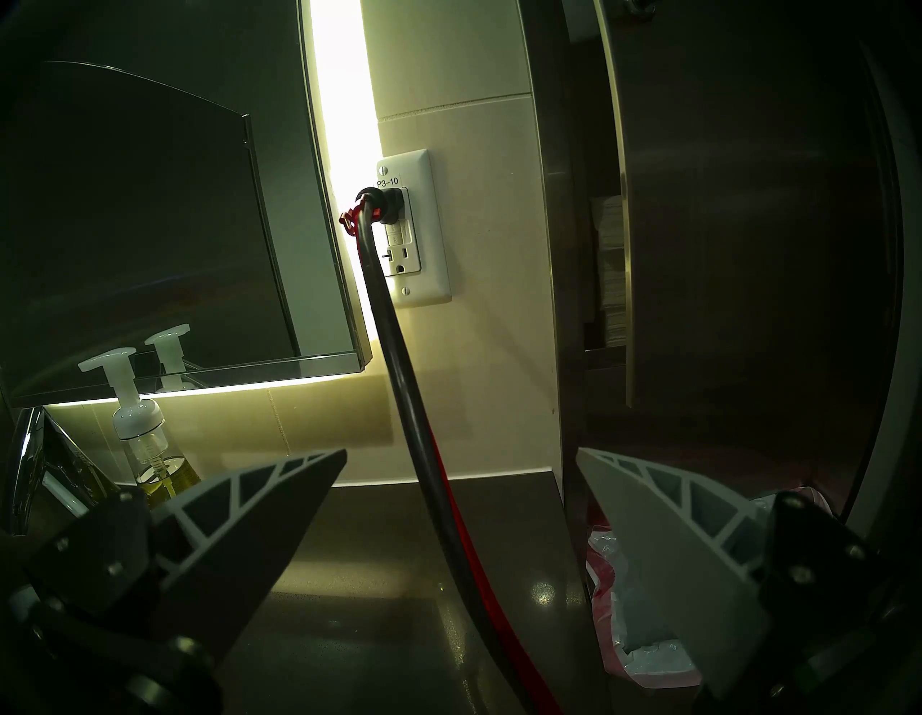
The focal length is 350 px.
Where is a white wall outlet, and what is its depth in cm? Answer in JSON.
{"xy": [411, 249], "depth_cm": 28.1}
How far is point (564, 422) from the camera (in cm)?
32.5
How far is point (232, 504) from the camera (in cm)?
6.9
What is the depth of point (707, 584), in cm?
5.7
